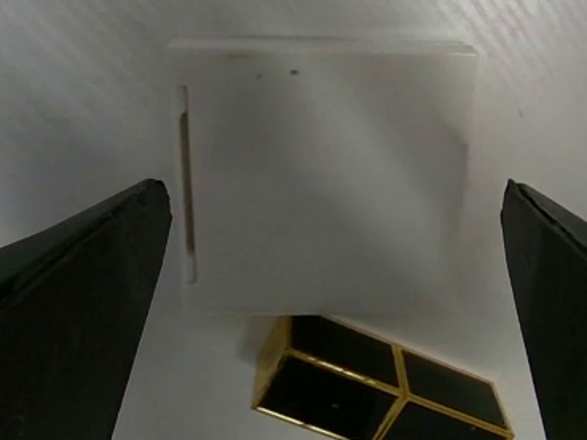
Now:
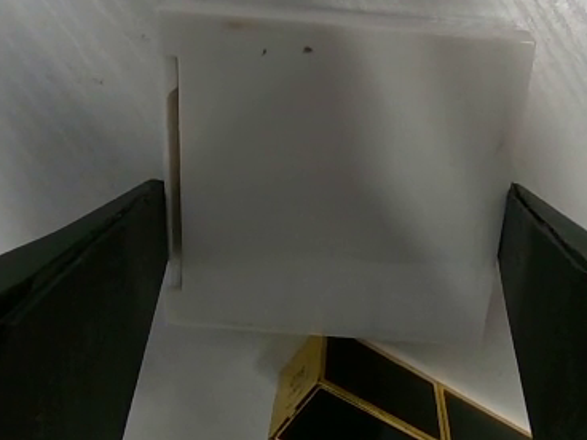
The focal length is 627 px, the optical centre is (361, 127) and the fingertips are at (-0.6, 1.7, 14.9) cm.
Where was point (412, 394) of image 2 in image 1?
[372, 355]
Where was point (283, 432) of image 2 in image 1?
[261, 399]
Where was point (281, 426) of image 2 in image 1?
[260, 393]
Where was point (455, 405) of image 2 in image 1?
[412, 360]
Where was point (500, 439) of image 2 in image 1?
[453, 383]
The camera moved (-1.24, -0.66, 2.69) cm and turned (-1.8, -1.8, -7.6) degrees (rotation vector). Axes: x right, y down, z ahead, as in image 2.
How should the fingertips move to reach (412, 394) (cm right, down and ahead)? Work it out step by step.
Same point in image 1: (372, 355)
Lens distortion: small
Without the rotation = (372, 355) rotated by (1.8, 1.8, 7.6) degrees = (363, 334)
Parallax in y = 334 - 394 = -60 px
Pixels from centre = 334 - 127 = 207 px
Depth = (focal length * move down - pixels from centre * move ahead) / parallax = (627 * (-0.66) - 207 * 2.69) / (-60) = (-413.82 - 556.83) / (-60) = -970.65 / (-60) = 16.2 cm
Right of the camera = (x - centre x) * depth / focal length = (412 - 361) * 16.2 / 627 = 1.3 cm
Down from the camera = (y - centre y) * depth / focal length = (394 - 127) * 16.2 / 627 = 6.9 cm
Offset = (right, down, depth) - fingertips = (1.3, 6.9, 16.2) - (-0.6, 1.7, 14.9) = (1.9, 5.2, 1.3) cm
Between the fingers? no
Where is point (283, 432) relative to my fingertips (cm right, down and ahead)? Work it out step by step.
Same point in image 1: (261, 399)
Lens distortion: small
Without the rotation = (261, 399) rotated by (1.8, 1.8, 7.6) degrees = (249, 361)
Parallax in y = 361 - 432 = -71 px
Pixels from centre = 361 - 127 = 234 px
Depth = (focal length * move down - pixels from centre * move ahead) / parallax = (627 * (-0.66) - 234 * 2.69) / (-71) = (-413.82 - 629.46) / (-71) = -1043.28 / (-71) = 14.7 cm
Right of the camera = (x - centre x) * depth / focal length = (283 - 361) * 14.7 / 627 = -1.8 cm
Down from the camera = (y - centre y) * depth / focal length = (432 - 127) * 14.7 / 627 = 7.2 cm
Offset = (right, down, depth) - fingertips = (-1.8, 7.2, 14.7) - (-0.6, 1.7, 14.9) = (-1.2, 5.5, -0.2) cm
Between the fingers? no
